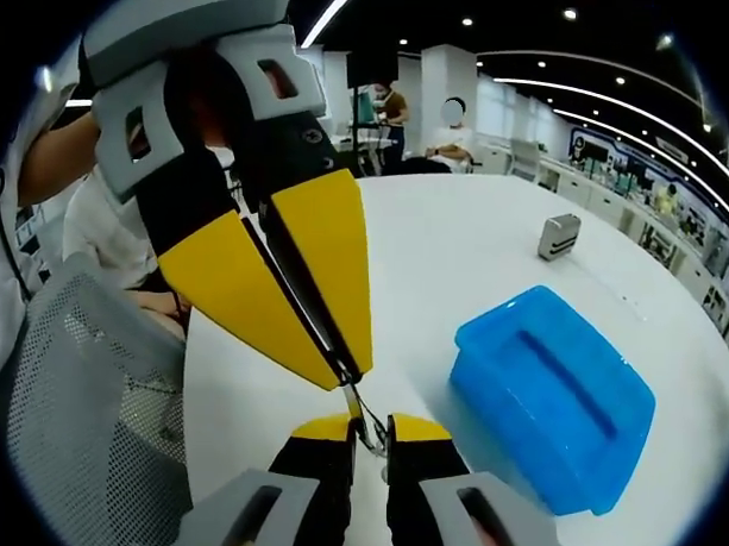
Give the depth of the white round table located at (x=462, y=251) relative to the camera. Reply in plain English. Close to 13.8 inches.
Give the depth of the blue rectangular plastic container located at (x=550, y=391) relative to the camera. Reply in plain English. Close to 6.1 inches.
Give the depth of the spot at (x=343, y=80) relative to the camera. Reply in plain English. Close to 128.0 inches.
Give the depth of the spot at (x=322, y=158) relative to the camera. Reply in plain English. Close to 2.3 inches.
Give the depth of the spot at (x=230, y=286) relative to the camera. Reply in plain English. Close to 1.8 inches.
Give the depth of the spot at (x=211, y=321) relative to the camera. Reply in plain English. Close to 9.4 inches.
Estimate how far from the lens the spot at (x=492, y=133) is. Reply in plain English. It's roughly 148.9 inches from the lens.
